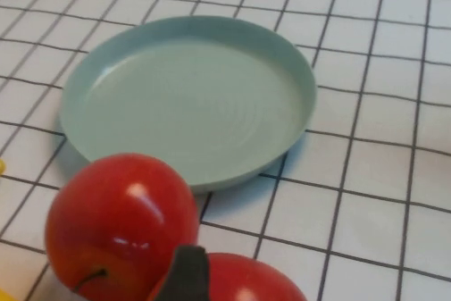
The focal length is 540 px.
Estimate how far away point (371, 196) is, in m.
0.325
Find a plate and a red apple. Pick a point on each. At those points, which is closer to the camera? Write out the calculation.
Plate: pixel (210, 95), depth ≈ 39.3 cm
Red apple: pixel (119, 220), depth ≈ 24.5 cm
Comparison: 24.5 < 39.3
Answer: red apple
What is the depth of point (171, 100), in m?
0.394
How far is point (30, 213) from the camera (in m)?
0.348
